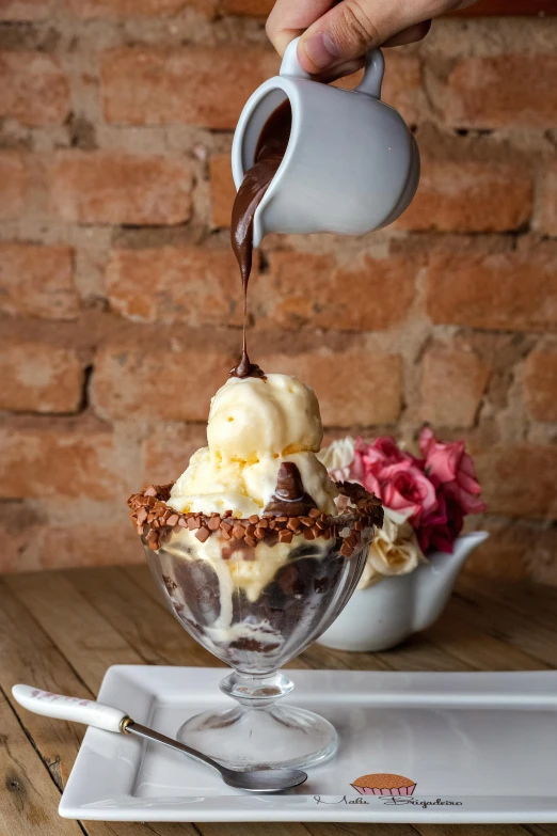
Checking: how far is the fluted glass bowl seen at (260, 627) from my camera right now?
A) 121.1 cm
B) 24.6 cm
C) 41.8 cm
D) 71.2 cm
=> D
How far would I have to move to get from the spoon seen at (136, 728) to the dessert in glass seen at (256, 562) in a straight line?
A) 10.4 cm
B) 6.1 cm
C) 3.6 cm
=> A
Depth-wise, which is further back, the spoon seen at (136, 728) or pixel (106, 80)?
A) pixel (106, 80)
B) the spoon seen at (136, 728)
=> A
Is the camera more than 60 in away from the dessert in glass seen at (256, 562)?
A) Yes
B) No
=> B
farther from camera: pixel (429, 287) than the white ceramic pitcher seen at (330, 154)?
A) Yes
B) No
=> A
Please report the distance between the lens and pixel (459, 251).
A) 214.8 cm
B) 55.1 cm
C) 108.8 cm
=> C
